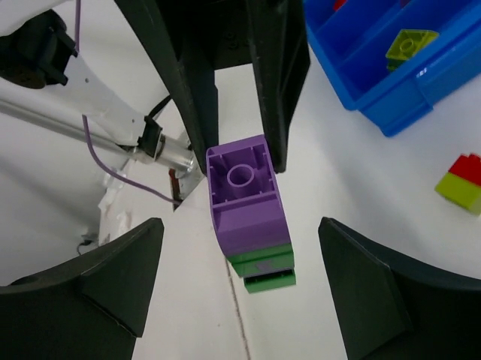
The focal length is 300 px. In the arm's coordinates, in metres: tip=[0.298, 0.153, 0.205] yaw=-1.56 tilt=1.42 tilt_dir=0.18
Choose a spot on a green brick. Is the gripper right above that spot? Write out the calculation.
Green brick: pixel (282, 279)
Where the gripper would land: (240, 226)
Gap right in the image ≈ -0.001 m
Gap up in the image ≈ -0.023 m
Image right, in the arm's axes = (cos(yaw), sin(yaw)) = (cos(-1.56), sin(-1.56)) = (0.011, -1.000)
Image up, in the arm's axes = (-sin(yaw), cos(yaw)) = (1.000, 0.011)
Move = gap right × image right + gap up × image up = -0.001 × (0.011, -1.000) + (-0.023) × (1.000, 0.011) = (-0.023, 0.001) m
Target = tip + move = (0.298, 0.153) + (-0.023, 0.001) = (0.275, 0.154) m
Length of the move = √((-0.023)² + 0.001²) = 0.023 m
Lined up (within 0.02 m)? 0.023 ≥ 0.02, so no
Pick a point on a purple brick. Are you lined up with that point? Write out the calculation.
Purple brick: pixel (246, 205)
Where the gripper would land: (240, 226)
Gap right in the image ≈ 0.015 m
Gap up in the image ≈ 0.003 m
Image right, in the arm's axes = (cos(yaw), sin(yaw)) = (cos(-1.56), sin(-1.56)) = (0.011, -1.000)
Image up, in the arm's axes = (-sin(yaw), cos(yaw)) = (1.000, 0.011)
Move = gap right × image right + gap up × image up = 0.015 × (0.011, -1.000) + 0.003 × (1.000, 0.011) = (0.003, -0.015) m
Target = tip + move = (0.298, 0.153) + (0.003, -0.015) = (0.301, 0.138) m
Length of the move = √(0.003² + (-0.015)²) = 0.015 m
Lined up (within 0.02 m)? 0.015 < 0.02, so yes
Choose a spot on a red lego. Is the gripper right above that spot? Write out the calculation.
Red lego: pixel (467, 168)
Where the gripper would land: (240, 226)
Gap right in the image ≈ 0.076 m
Gap up in the image ≈ 0.075 m
Image right, in the arm's axes = (cos(yaw), sin(yaw)) = (cos(-1.56), sin(-1.56)) = (0.011, -1.000)
Image up, in the arm's axes = (-sin(yaw), cos(yaw)) = (1.000, 0.011)
Move = gap right × image right + gap up × image up = 0.076 × (0.011, -1.000) + 0.075 × (1.000, 0.011) = (0.076, -0.075) m
Target = tip + move = (0.298, 0.153) + (0.076, -0.075) = (0.374, 0.078) m
Length of the move = √(0.076² + (-0.075)²) = 0.107 m
Lined up (within 0.02 m)? 0.107 ≥ 0.02, so no
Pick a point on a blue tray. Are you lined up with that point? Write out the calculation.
Blue tray: pixel (351, 39)
Where the gripper would land: (240, 226)
Gap right in the image ≈ 0.009 m
Gap up in the image ≈ 0.322 m
Image right, in the arm's axes = (cos(yaw), sin(yaw)) = (cos(-1.56), sin(-1.56)) = (0.011, -1.000)
Image up, in the arm's axes = (-sin(yaw), cos(yaw)) = (1.000, 0.011)
Move = gap right × image right + gap up × image up = 0.009 × (0.011, -1.000) + 0.322 × (1.000, 0.011) = (0.322, -0.005) m
Target = tip + move = (0.298, 0.153) + (0.322, -0.005) = (0.620, 0.148) m
Length of the move = √(0.322² + (-0.005)²) = 0.322 m
Lined up (within 0.02 m)? 0.322 ≥ 0.02, so no
